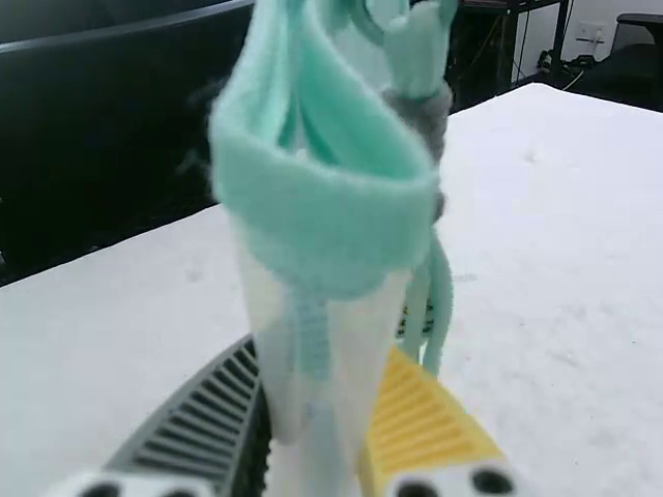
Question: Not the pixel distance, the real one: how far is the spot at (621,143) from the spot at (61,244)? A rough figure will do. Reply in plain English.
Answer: It's about 71 cm.

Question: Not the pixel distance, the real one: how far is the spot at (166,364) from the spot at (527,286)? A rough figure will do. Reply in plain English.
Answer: It's about 28 cm.

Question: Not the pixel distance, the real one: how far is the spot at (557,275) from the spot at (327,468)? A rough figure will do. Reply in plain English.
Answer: It's about 33 cm.

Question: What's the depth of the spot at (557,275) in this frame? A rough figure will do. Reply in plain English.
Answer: Estimated at 37 cm.

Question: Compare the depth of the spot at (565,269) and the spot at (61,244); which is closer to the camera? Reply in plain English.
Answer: That would be the spot at (565,269).

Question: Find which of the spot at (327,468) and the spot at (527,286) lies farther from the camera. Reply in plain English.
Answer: Looks like the spot at (527,286).

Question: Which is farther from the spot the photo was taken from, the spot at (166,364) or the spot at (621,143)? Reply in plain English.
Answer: The spot at (621,143).

